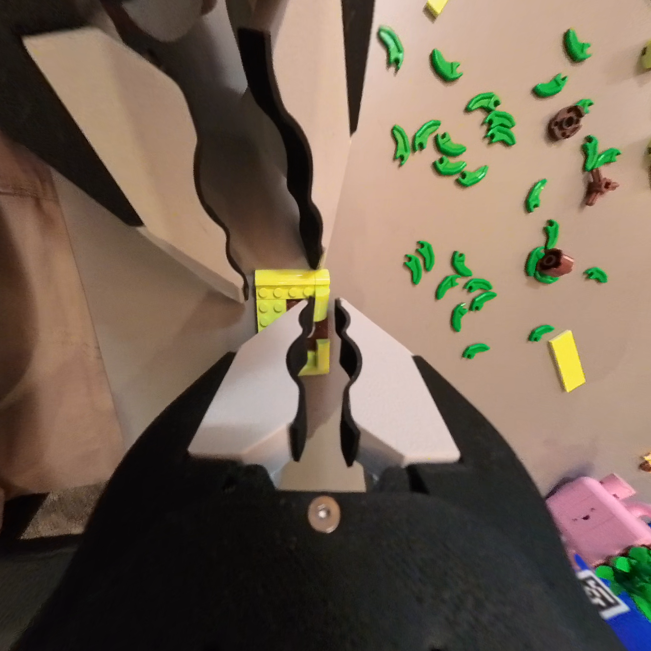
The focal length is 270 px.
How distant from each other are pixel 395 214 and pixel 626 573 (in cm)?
28.3

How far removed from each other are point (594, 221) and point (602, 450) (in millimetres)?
194

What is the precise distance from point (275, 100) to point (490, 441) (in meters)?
0.11

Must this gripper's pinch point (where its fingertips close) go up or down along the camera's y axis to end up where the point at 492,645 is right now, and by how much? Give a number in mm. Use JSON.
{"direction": "down", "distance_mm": 58}

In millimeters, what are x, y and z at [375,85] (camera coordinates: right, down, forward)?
(26, -122, 139)

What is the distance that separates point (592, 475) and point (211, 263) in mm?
348

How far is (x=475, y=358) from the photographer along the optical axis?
191 millimetres

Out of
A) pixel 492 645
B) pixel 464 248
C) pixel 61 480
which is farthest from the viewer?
pixel 61 480

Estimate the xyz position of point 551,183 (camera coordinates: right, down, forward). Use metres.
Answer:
(0.139, -0.087, 0.168)

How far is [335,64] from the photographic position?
8.2 centimetres

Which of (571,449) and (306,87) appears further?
(571,449)

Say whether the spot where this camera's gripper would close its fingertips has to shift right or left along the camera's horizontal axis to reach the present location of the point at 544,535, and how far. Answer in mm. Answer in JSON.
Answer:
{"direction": "right", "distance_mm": 41}

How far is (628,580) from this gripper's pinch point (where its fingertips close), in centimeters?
27.8

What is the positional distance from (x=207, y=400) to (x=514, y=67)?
22.1 centimetres

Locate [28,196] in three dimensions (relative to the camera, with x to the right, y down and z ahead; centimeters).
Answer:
(-16.8, -7.3, 15.4)

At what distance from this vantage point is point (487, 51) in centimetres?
14.3

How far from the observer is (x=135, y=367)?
153 mm

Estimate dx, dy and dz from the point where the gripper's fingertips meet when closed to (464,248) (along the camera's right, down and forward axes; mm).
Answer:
(86, -33, 16)

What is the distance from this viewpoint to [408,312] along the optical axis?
0.569 feet

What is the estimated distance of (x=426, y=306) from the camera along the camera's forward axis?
0.573 feet

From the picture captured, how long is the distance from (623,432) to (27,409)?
458 millimetres

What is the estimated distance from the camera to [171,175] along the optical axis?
77 millimetres

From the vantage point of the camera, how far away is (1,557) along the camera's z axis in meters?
0.19

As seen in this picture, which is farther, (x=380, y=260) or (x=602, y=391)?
(x=602, y=391)

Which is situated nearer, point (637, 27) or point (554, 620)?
point (554, 620)

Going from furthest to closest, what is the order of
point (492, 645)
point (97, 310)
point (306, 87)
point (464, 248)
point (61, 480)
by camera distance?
point (61, 480)
point (464, 248)
point (97, 310)
point (306, 87)
point (492, 645)

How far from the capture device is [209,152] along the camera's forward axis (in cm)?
13.4
